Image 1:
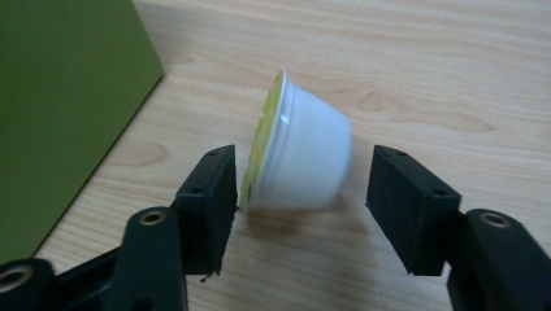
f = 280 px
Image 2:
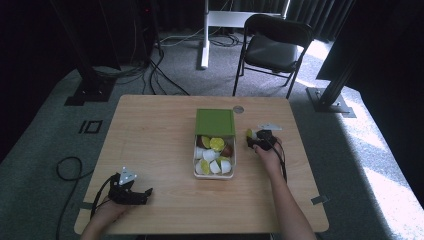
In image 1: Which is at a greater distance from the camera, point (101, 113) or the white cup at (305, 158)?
Probably point (101, 113).
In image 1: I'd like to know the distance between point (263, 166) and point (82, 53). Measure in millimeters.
~87mm
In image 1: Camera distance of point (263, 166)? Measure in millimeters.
Estimated at 83mm.
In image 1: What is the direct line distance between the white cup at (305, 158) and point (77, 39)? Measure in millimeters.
approx 97mm
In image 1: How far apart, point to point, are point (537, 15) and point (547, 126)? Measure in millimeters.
I'd say 94mm.
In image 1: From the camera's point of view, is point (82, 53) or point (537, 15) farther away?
Point (537, 15) is more distant.
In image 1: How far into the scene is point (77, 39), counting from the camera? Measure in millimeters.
Maybe 105mm.
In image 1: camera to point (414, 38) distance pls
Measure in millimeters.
Estimated at 173mm.
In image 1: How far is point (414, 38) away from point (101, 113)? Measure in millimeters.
Close to 178mm.
